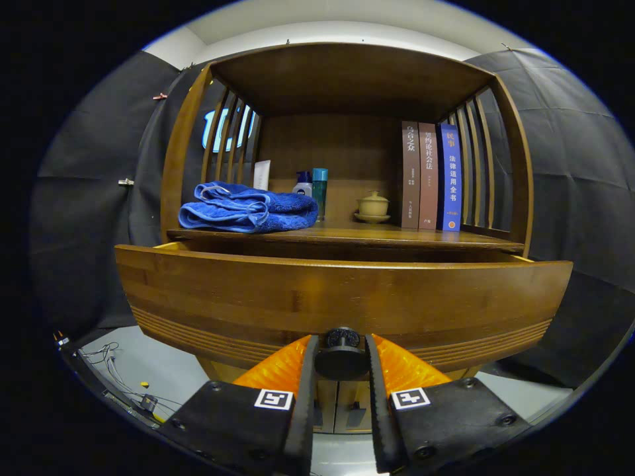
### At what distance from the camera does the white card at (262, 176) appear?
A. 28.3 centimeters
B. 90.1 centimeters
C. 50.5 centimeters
C. 50.5 centimeters

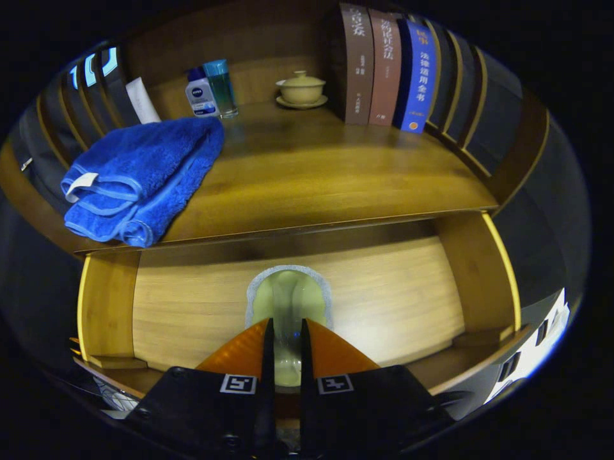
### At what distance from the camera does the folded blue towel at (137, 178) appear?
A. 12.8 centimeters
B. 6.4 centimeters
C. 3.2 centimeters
A. 12.8 centimeters

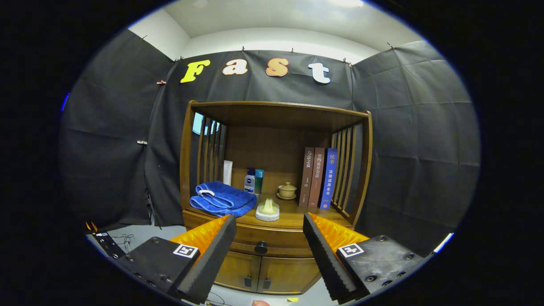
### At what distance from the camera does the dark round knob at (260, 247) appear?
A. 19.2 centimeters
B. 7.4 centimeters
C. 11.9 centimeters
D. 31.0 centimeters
D. 31.0 centimeters

